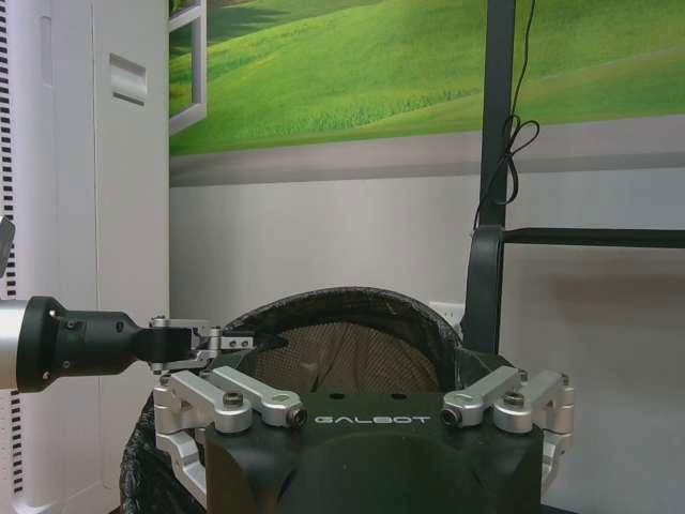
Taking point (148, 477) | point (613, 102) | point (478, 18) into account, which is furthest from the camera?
point (478, 18)

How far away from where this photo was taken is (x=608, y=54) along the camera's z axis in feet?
2.324

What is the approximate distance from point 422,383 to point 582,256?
1.881 ft

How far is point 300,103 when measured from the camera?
38.44 inches

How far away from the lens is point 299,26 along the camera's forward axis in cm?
96.5

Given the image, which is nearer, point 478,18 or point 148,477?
point 148,477

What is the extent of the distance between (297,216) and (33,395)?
1.980 ft

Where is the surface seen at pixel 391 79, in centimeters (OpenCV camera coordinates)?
(11.3, -37.8, 87.9)

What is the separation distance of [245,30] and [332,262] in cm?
61.6

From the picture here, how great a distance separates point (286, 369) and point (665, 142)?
72.1cm

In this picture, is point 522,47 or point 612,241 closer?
point 612,241

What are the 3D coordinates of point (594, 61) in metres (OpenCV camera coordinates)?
(0.443, -0.342, 0.718)

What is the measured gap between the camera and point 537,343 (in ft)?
2.571

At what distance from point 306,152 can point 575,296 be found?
2.075 ft

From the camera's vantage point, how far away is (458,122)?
824 millimetres

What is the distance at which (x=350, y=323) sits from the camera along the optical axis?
0.371m

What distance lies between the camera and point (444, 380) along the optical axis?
291mm

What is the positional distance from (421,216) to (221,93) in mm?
616

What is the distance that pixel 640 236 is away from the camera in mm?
454

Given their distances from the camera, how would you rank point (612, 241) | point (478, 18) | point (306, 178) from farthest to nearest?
point (306, 178)
point (478, 18)
point (612, 241)

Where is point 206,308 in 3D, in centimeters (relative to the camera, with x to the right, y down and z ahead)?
(-35.8, 13.4, 114.2)

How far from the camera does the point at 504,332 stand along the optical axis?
0.809m

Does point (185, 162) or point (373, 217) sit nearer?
point (373, 217)
